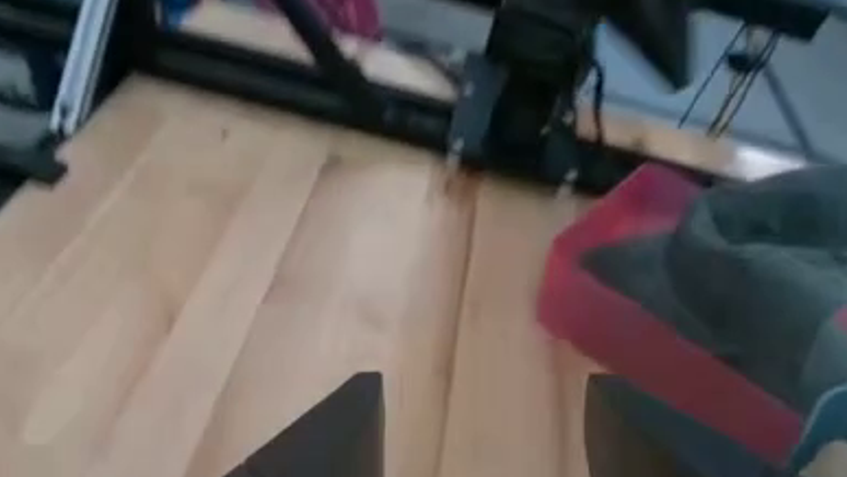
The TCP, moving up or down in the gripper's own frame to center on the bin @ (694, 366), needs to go 159 mm down.
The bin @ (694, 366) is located 392 mm from the end effector's fingertips.
